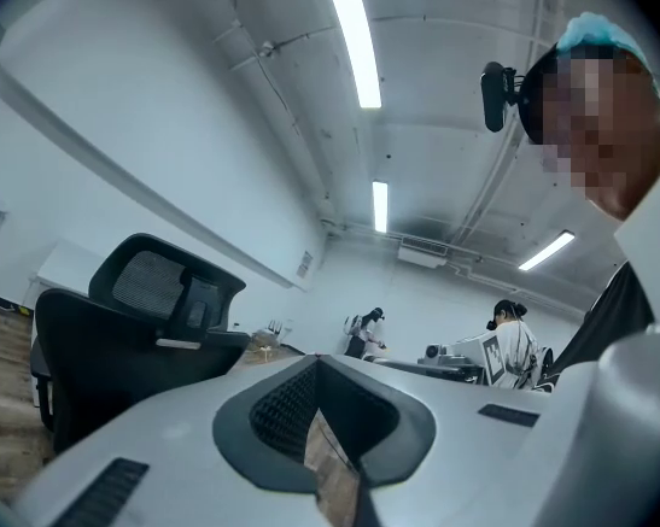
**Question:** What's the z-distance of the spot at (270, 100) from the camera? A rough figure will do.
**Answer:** 1.6 m

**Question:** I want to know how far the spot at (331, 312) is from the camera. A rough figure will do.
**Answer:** 3.8 m

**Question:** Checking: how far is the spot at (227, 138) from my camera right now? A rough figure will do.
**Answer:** 1.5 m

